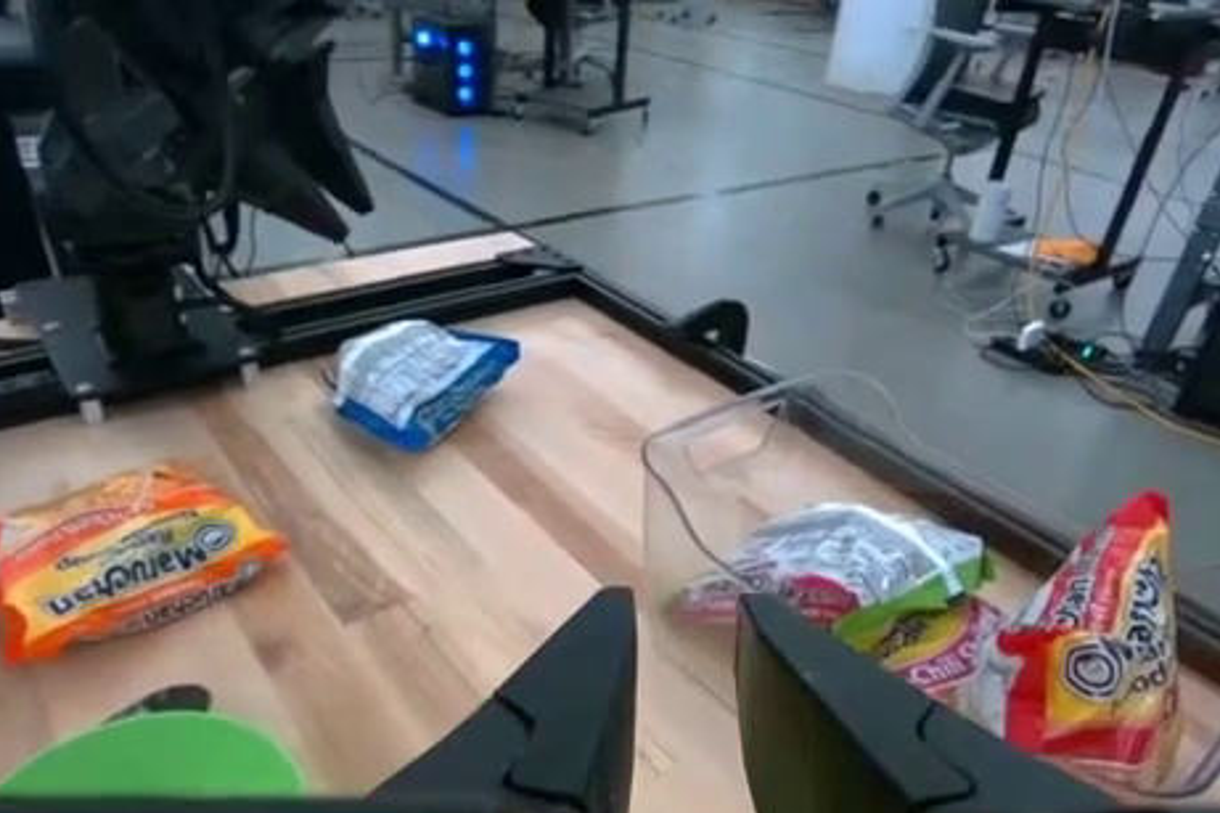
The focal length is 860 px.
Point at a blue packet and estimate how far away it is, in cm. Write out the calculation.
Position in the image: (416, 369)
Edges: (339, 369), (479, 399)
Size in pixels = √((479 - 339)² + (399 - 369)²) = 143 px
True size ≈ 9.5 cm
Depth = focal length · true size / size in pixels = 860 · 9.5 / 143 = 57.1 cm
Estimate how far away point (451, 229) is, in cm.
346.5
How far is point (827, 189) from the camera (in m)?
4.281
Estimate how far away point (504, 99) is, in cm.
515.0
